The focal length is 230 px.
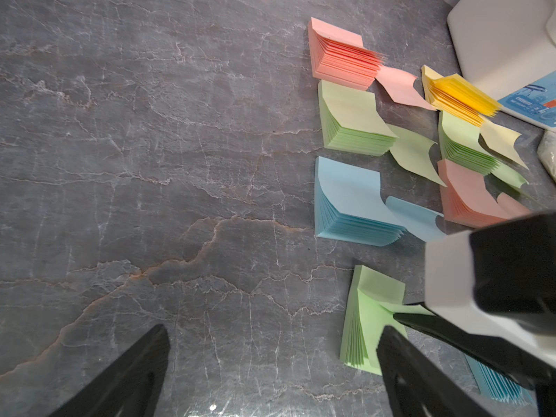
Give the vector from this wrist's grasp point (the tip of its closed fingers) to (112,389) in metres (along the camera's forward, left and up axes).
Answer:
(-0.030, 0.045, 0.001)

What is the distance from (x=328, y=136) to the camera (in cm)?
24.2

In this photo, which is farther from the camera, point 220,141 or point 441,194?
point 441,194

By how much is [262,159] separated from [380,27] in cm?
29.9

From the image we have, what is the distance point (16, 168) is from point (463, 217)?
0.413 metres

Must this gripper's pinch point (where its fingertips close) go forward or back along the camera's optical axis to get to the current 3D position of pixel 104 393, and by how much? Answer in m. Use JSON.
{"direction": "back", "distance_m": 0.033}

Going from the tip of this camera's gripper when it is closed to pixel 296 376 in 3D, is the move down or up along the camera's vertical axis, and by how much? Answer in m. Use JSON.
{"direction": "down", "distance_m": 0.069}

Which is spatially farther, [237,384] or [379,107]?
[379,107]

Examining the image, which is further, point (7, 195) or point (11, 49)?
point (11, 49)

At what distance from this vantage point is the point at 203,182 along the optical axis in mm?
186

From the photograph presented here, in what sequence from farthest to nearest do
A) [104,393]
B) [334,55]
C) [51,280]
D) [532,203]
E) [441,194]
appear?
[532,203] → [441,194] → [334,55] → [51,280] → [104,393]

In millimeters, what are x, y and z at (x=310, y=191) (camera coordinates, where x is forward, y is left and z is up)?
(226, -32, 16)

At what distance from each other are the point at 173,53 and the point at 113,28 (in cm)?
4.8

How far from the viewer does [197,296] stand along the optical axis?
0.164m

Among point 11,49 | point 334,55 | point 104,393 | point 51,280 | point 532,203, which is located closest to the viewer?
point 104,393

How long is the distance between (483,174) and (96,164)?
0.451 meters

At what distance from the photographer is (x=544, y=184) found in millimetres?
413

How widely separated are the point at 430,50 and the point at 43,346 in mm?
559

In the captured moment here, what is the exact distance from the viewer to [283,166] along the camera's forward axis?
22.1 centimetres

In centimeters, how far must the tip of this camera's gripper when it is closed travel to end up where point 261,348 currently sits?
9.0

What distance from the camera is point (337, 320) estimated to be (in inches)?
7.93

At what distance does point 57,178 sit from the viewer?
0.150m

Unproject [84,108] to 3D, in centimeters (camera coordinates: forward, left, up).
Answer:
(16.6, 14.4, 6.9)

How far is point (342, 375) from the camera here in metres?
0.190

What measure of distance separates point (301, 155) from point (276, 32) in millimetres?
145

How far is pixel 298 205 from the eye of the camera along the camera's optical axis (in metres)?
0.216

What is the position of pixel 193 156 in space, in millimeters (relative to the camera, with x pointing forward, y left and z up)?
(189, 69, 40)
